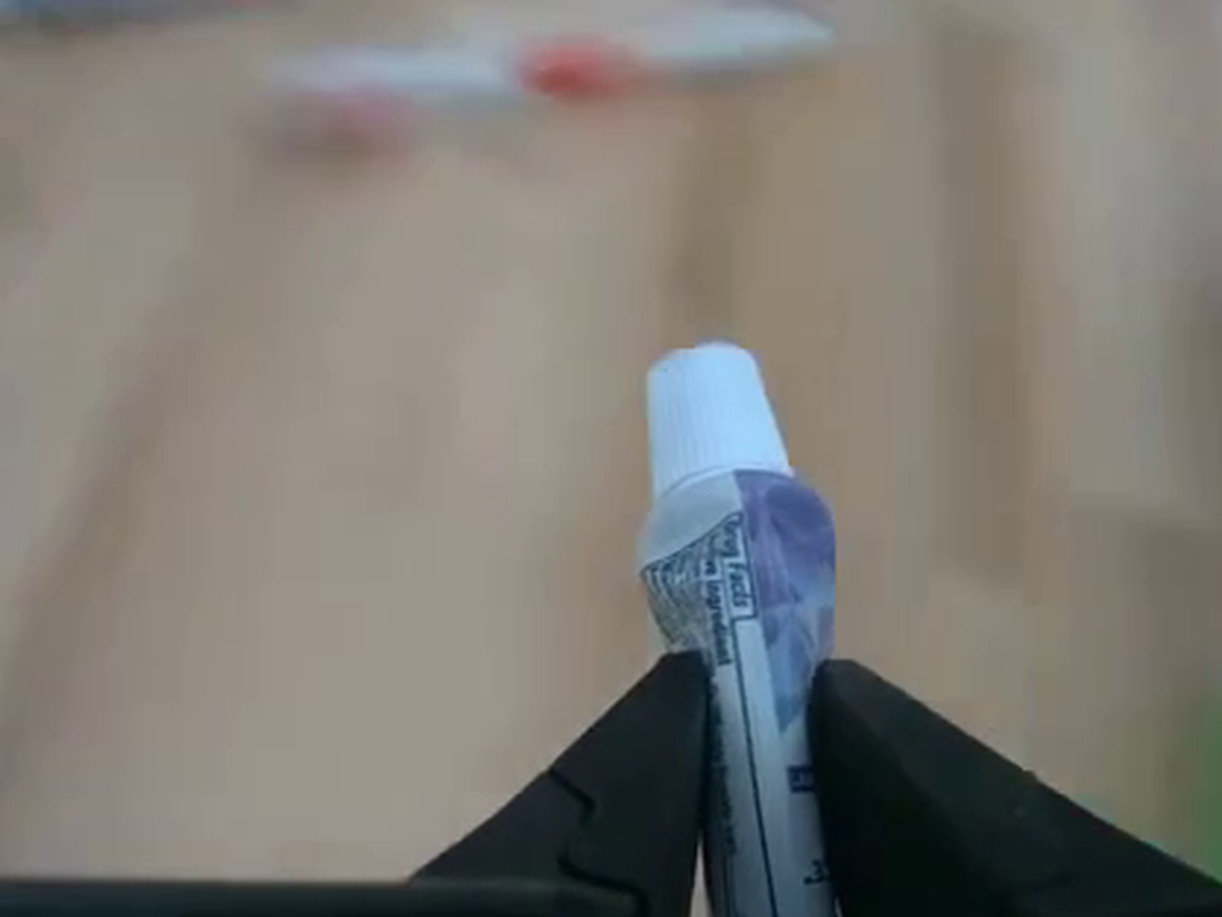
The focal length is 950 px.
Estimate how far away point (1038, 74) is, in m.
0.303
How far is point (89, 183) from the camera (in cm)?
25.4
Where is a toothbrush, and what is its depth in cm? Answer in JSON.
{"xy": [358, 89], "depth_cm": 27.0}
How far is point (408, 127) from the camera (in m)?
0.271
